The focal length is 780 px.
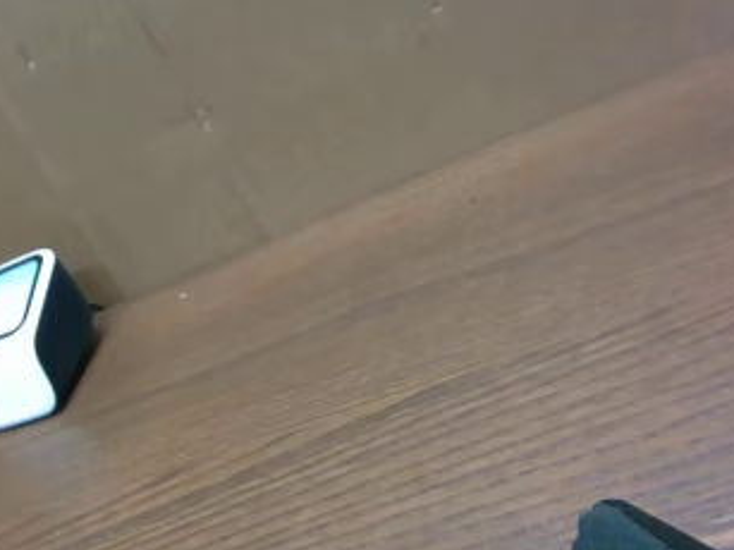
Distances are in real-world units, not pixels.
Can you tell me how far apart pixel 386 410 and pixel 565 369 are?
0.089m

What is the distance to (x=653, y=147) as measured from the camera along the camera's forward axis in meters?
0.523

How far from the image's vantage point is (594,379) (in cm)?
37.7

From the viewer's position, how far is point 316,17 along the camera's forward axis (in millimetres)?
567

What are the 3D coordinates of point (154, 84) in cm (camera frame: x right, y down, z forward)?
(-16.6, -14.9, 58.7)

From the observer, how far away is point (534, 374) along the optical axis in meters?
0.395

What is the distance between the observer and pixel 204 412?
47.9cm

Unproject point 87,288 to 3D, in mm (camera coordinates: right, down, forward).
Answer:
(-256, 13, 681)

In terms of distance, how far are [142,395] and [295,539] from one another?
209mm

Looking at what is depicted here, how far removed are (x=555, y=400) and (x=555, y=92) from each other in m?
0.303

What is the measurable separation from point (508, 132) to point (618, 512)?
0.543 meters

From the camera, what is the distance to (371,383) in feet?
1.433

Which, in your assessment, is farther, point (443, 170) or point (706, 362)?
point (443, 170)

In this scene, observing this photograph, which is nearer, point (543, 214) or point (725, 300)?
point (725, 300)

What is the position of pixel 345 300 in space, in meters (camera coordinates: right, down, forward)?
(-0.016, 0.017, 0.524)

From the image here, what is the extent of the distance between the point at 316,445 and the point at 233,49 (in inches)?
12.45

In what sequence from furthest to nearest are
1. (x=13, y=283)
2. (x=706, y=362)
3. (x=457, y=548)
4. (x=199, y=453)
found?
(x=13, y=283) → (x=199, y=453) → (x=706, y=362) → (x=457, y=548)

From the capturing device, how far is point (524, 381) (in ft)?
1.286

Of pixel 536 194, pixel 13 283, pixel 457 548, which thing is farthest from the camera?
pixel 13 283

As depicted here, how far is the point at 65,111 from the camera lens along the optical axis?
59.4 centimetres

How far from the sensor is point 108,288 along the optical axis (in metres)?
0.681

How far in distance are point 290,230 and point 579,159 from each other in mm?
231
